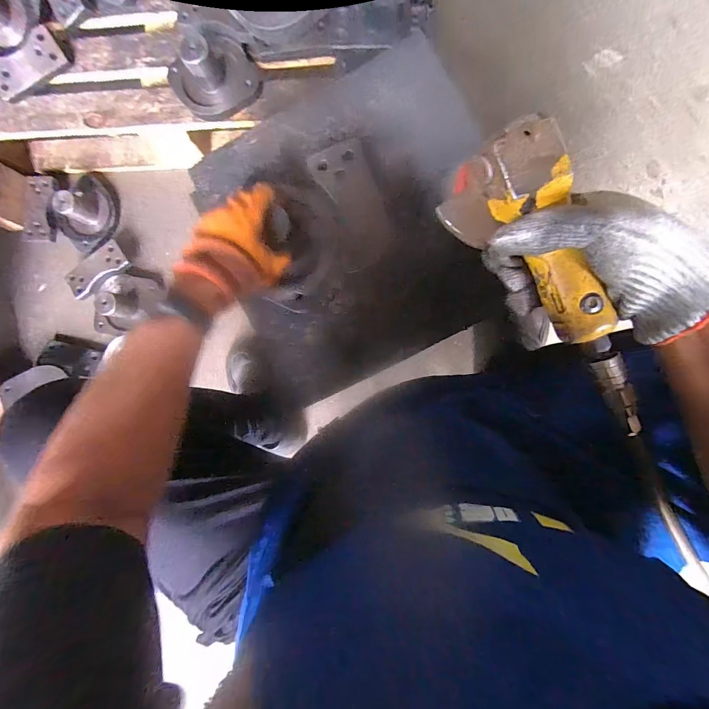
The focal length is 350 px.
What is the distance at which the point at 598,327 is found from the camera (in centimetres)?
25.0

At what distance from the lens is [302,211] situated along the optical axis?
413 millimetres

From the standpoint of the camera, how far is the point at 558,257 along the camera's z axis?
0.251 metres

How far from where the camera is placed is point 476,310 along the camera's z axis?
0.406m

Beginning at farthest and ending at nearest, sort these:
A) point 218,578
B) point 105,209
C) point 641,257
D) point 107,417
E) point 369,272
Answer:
point 105,209, point 369,272, point 218,578, point 107,417, point 641,257

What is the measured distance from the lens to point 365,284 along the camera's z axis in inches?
17.04

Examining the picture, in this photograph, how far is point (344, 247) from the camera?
0.425 metres

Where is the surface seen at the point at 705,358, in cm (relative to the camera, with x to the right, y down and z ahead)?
(23.0, 0.3, 23.1)

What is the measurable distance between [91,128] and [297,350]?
64.3cm

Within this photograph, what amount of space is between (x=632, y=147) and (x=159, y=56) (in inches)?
37.03

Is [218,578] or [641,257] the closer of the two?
[641,257]

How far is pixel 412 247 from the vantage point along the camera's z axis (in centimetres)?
41.4

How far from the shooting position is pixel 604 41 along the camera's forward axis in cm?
74.6

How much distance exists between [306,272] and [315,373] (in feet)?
0.415

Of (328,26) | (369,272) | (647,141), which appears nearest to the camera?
(369,272)

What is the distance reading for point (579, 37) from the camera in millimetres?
763

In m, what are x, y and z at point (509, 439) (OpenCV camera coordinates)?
(0.166, 0.090, 0.377)

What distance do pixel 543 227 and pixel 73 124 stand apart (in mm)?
859

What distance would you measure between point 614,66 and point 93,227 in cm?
115.5

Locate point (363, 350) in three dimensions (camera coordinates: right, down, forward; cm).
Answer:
(1.1, -0.5, 44.5)

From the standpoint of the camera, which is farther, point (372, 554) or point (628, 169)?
point (628, 169)

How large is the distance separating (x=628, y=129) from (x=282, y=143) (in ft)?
2.353

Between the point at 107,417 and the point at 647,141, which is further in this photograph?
the point at 647,141
